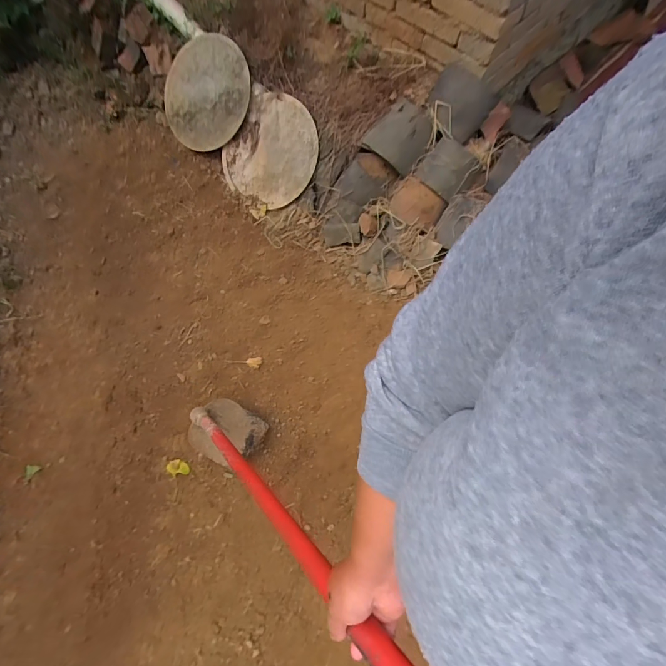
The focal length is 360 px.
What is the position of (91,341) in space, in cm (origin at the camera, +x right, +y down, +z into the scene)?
(-83.6, 2.9, 125.8)

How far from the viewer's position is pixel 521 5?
0.978 meters

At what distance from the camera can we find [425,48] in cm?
111.2

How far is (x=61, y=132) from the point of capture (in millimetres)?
1460

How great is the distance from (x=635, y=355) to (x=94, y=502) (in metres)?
1.390

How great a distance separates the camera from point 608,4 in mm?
1446

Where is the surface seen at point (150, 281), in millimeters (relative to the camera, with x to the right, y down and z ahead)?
(-628, -176, 1253)

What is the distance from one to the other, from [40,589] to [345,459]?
0.961 m

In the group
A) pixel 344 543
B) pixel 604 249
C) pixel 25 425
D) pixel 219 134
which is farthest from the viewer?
pixel 219 134

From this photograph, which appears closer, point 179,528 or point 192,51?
point 179,528

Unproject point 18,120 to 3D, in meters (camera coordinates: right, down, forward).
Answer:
(-1.266, -0.855, 1.465)

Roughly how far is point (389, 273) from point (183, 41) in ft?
3.597

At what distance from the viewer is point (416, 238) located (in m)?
1.196

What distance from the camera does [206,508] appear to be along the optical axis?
104.9 centimetres

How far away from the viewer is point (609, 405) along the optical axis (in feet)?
0.401

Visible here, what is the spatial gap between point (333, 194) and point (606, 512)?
124.2cm

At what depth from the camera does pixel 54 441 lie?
3.848 feet

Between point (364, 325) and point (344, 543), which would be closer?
point (344, 543)

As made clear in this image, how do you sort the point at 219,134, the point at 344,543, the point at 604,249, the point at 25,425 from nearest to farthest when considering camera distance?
the point at 604,249 → the point at 344,543 → the point at 25,425 → the point at 219,134

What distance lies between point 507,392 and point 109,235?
1500mm

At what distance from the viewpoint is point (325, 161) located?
123.1cm

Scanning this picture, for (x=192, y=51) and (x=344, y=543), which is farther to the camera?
(x=192, y=51)

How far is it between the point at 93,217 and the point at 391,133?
3.577ft
